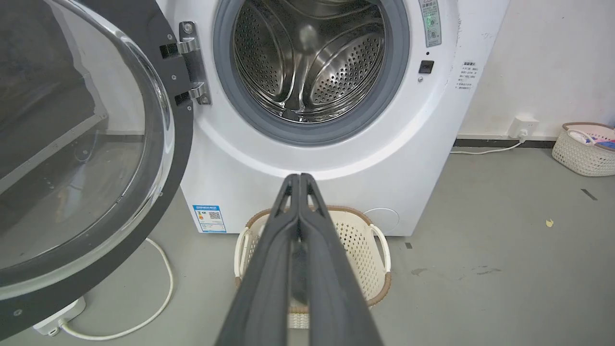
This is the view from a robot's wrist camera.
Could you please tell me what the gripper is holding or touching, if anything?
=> The gripper does not appear to be holding anything.
Given point (96, 194) and point (201, 18), return the one closer to the camera.
=> Point (96, 194)
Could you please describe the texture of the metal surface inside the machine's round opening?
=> It is shiny metal with raised, curved sections and many small holes.
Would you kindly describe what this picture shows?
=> A dark gripper points toward a white front-loading washing machine with its round door open and an empty-looking drum, with a pale basket on the grey floor in front of it and another basket off to the right.
Work out how far point (267, 120) is from the camera's viewpoint.
=> 48.1 centimeters
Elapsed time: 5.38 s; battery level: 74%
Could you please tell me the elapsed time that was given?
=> 5.38 s
Can you tell me whether point (490, 247) or point (364, 220) is closer to the camera?
=> Point (364, 220)
Is point (504, 188) further away from the camera than the door seen at (144, 72)? Write 1 for yes and 0 for no.
=> 1
